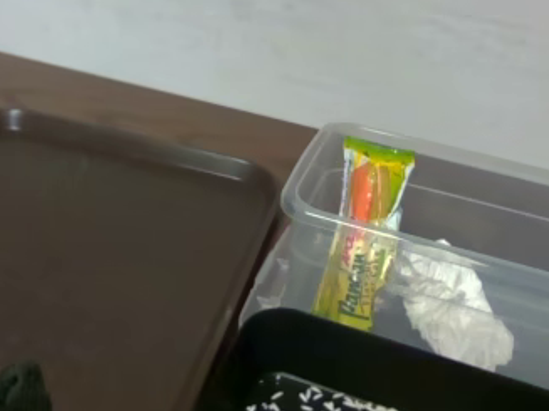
How far off is pixel (418,395) from whoever took this picture, in centimeters? -> 28 cm.
What distance is pixel (54,314) from the camera at, in centimeters? -> 33 cm.
Pixel (198,168) is less than 20 cm from camera, true? Return a boolean. -> False
